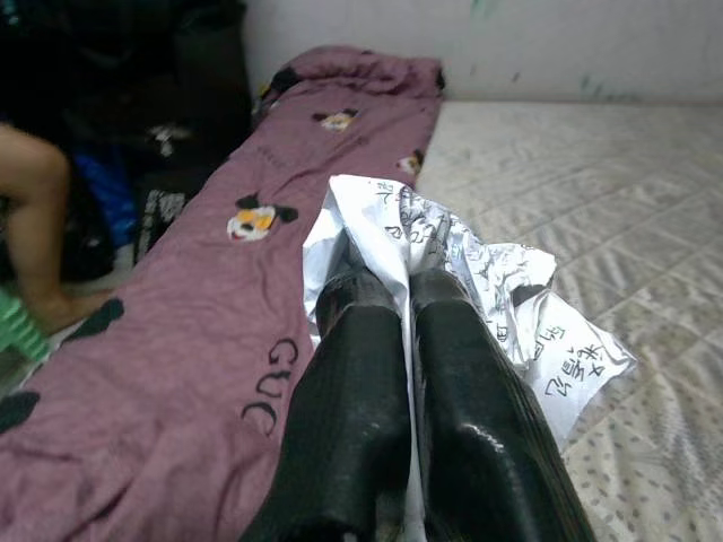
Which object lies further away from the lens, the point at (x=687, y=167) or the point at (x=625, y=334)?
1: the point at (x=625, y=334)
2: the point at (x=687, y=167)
2
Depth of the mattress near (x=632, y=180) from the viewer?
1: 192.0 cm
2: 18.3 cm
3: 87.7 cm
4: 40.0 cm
3
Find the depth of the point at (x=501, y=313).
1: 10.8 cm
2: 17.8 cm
1
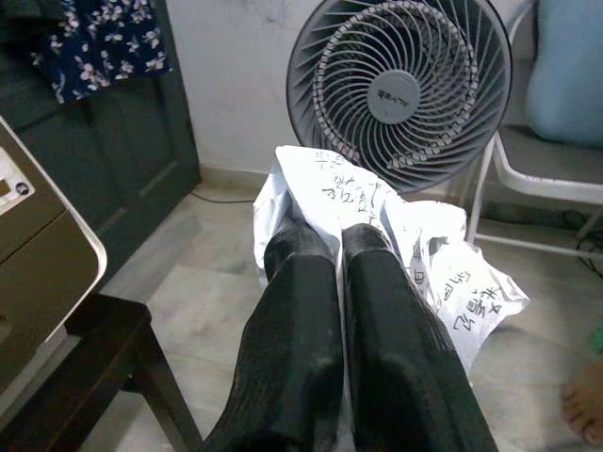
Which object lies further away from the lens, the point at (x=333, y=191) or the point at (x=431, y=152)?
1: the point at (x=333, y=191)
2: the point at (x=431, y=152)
2
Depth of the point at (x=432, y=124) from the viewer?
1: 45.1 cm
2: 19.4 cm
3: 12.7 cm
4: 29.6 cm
1
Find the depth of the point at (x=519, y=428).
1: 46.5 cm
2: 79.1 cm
2
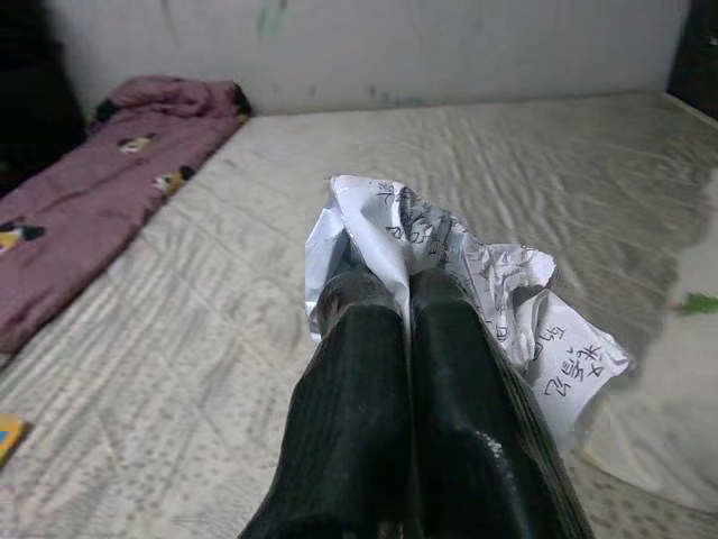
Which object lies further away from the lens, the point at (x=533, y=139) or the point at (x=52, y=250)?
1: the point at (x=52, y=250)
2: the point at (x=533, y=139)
2
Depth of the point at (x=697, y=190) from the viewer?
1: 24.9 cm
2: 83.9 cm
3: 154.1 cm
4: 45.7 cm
2
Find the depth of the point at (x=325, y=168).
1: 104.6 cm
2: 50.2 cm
1
